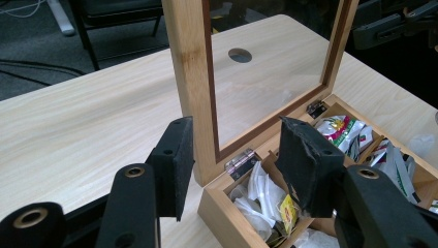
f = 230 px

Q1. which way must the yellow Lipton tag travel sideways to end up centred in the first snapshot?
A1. left

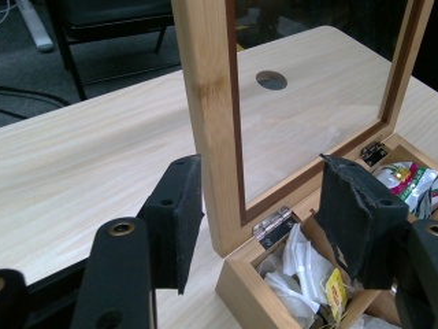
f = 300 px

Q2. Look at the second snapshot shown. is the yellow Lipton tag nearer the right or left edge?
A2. right

